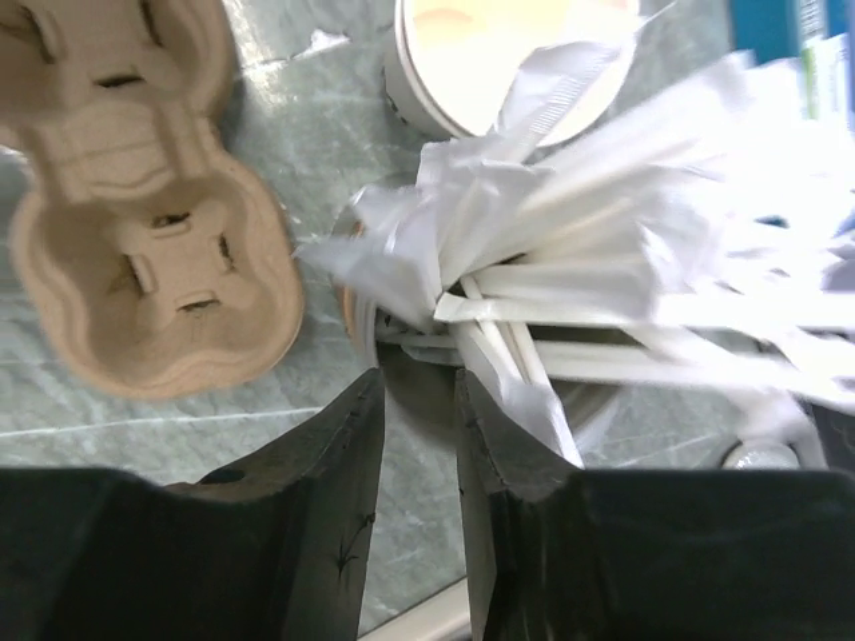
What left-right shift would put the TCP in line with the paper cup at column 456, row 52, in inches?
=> 0.5 inches to the right
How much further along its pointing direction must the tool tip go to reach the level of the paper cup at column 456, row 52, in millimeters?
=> About 221 millimeters
